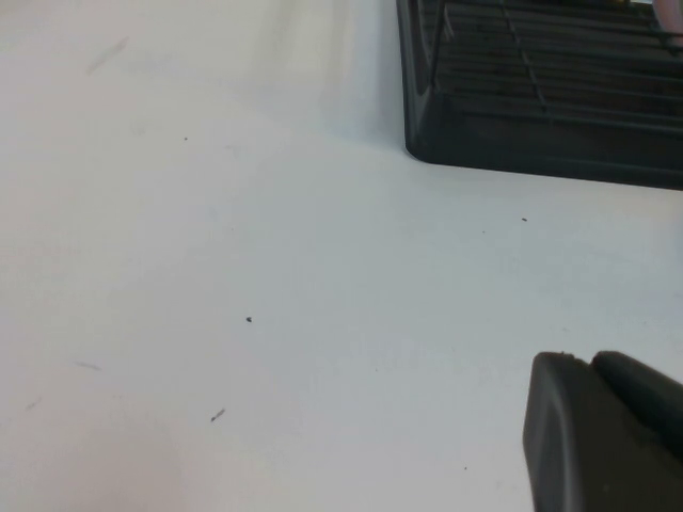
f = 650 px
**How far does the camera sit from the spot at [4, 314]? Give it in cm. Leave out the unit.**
30.2

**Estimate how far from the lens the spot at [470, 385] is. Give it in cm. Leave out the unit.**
27.8

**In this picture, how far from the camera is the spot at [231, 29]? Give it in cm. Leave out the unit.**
51.6

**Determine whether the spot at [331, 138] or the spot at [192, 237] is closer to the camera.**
spot at [192, 237]

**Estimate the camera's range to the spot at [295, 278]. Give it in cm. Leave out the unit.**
32.1

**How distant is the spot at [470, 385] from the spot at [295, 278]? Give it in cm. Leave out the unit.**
10.0

